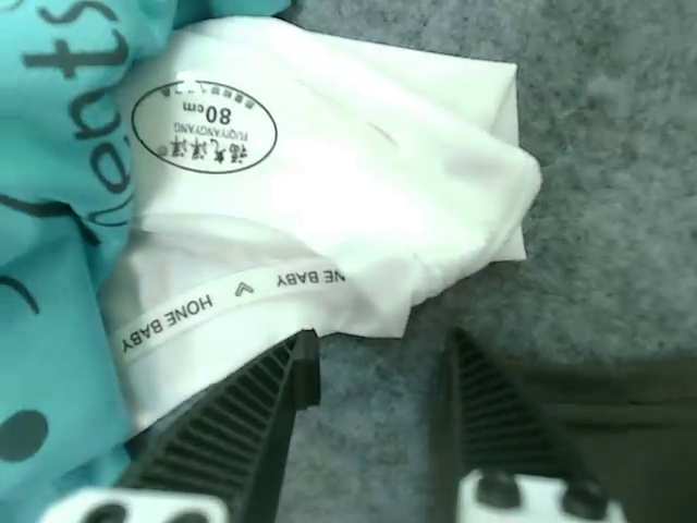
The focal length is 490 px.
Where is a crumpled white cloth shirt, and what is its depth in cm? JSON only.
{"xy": [328, 185], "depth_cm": 12.0}
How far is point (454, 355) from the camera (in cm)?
11.5
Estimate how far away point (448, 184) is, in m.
0.118
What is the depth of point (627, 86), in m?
0.146
